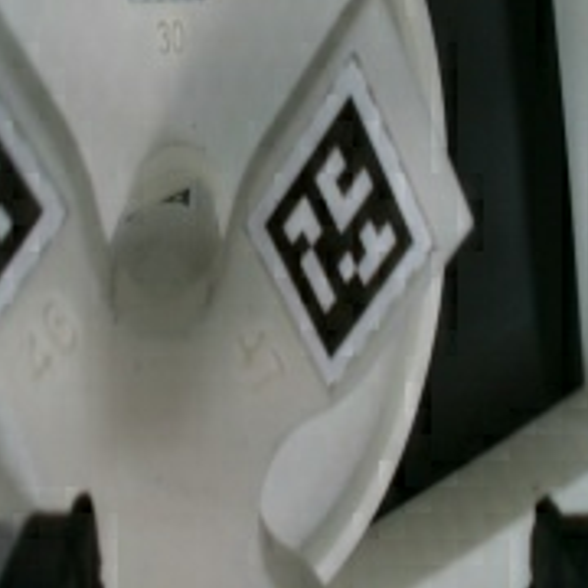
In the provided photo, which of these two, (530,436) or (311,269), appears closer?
(311,269)

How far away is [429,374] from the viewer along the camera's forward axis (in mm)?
226

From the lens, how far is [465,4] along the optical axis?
198 mm

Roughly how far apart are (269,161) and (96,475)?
0.143ft

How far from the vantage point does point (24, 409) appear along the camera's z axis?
0.087 m

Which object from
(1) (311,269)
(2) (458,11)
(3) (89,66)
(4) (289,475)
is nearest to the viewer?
(1) (311,269)

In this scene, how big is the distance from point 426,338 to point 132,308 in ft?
0.463

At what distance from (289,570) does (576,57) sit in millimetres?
157

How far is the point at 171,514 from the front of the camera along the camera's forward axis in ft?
0.312

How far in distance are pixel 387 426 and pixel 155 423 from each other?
141 millimetres

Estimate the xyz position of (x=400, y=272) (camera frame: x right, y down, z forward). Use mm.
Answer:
(19, -2, 94)

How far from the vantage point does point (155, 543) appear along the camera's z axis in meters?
0.096

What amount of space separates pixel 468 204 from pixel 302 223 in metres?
0.144

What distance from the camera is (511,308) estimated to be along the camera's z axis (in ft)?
0.744

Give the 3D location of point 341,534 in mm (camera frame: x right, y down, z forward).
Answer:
(20, 57, 219)

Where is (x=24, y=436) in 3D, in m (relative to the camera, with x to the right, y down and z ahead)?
(-0.046, 0.014, 0.088)

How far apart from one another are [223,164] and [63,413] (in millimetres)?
111

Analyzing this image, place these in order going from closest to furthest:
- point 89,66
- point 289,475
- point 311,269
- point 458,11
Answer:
point 311,269 → point 89,66 → point 458,11 → point 289,475

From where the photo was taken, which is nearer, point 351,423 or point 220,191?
point 220,191

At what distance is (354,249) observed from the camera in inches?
3.60

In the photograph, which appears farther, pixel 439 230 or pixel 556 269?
pixel 556 269

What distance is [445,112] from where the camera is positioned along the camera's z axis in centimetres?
20.5

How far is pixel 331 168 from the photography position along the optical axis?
3.46 inches
